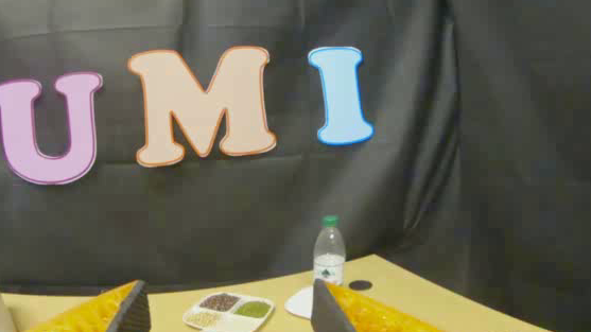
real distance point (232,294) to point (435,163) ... 77.9 cm
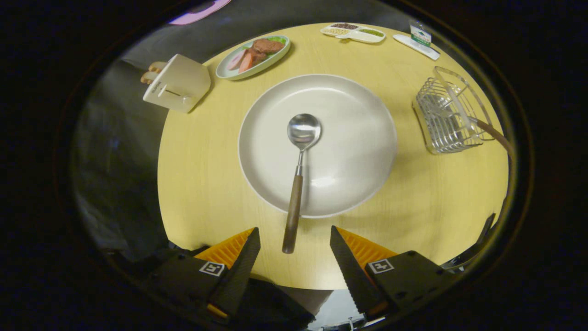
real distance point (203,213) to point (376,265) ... 30.7 cm
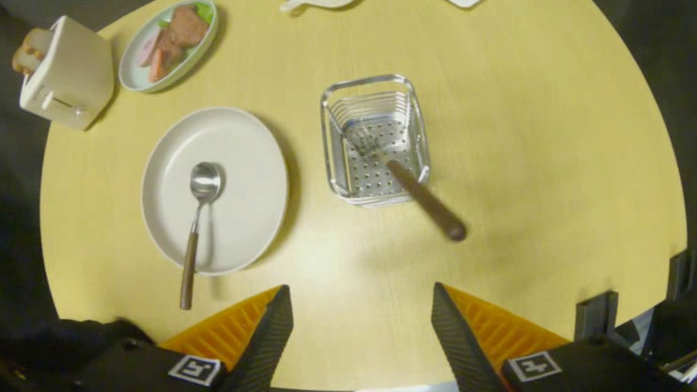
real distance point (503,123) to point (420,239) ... 17.6 cm
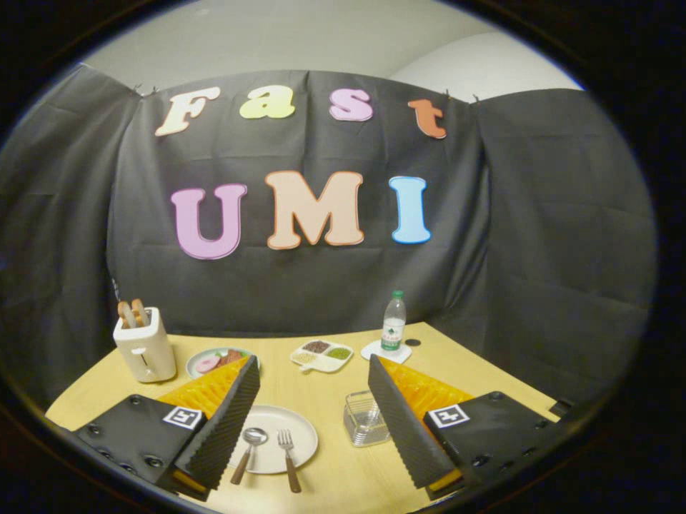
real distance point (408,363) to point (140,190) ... 124.2 cm
